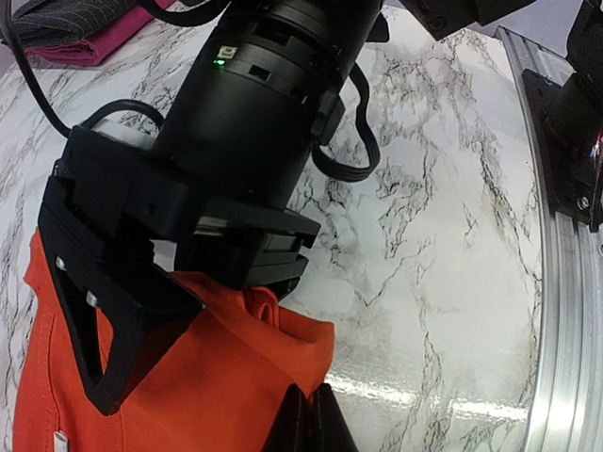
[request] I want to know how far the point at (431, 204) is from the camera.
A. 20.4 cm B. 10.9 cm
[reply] A
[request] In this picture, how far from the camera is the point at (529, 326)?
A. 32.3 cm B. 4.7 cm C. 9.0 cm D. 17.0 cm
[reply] D
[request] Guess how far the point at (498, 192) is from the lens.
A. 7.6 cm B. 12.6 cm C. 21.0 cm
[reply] C
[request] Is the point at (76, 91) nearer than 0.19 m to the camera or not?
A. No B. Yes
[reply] A
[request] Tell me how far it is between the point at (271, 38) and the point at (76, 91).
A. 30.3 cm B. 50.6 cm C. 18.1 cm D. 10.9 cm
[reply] A
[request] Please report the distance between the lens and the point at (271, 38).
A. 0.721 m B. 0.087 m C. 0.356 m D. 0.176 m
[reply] B
